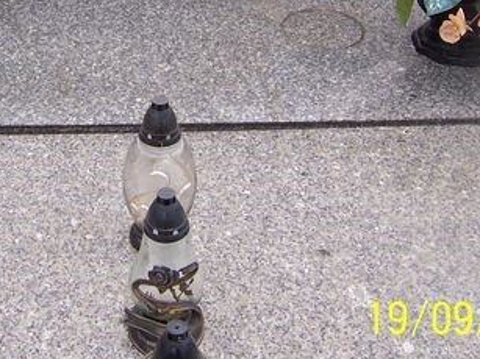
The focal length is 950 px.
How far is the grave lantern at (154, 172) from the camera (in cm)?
150.1
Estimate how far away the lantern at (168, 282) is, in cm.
134.2
